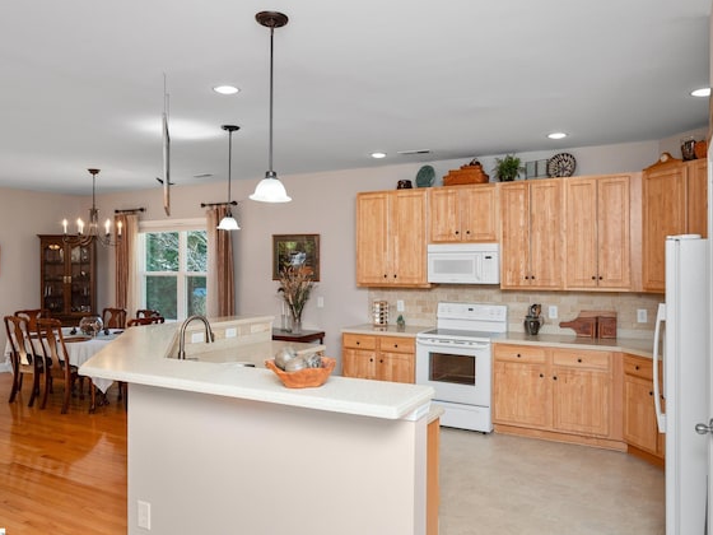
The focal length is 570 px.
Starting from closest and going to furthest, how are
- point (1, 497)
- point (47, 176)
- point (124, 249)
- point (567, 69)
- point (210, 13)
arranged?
1. point (210, 13)
2. point (567, 69)
3. point (1, 497)
4. point (47, 176)
5. point (124, 249)

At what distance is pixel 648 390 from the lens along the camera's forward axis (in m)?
4.12

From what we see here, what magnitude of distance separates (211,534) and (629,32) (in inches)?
119

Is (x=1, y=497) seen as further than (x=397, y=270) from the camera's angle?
No

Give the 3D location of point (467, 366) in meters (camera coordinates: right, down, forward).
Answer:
(1.01, 0.89, 5.08)

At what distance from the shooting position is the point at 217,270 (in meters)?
7.26

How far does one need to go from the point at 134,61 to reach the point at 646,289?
13.1 feet

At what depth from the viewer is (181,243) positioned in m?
7.97

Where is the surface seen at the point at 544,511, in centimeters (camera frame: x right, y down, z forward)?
(116, 150, 344)

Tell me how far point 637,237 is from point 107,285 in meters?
7.38

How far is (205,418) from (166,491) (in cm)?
44

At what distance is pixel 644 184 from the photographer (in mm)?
4497

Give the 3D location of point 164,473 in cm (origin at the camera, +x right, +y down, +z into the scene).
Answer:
(-90, 97, 269)

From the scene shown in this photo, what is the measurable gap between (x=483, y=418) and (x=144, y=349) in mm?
3044

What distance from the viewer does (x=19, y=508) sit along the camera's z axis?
3.56 meters

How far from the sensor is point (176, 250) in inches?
316

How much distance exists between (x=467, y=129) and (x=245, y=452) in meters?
3.11

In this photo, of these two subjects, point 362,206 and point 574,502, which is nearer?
point 574,502

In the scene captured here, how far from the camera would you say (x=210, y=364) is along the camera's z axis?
259 centimetres

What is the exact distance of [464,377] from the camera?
511 cm

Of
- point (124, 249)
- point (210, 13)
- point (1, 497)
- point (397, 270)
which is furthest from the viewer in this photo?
point (124, 249)

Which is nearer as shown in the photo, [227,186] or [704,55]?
[704,55]

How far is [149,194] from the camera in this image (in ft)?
26.9
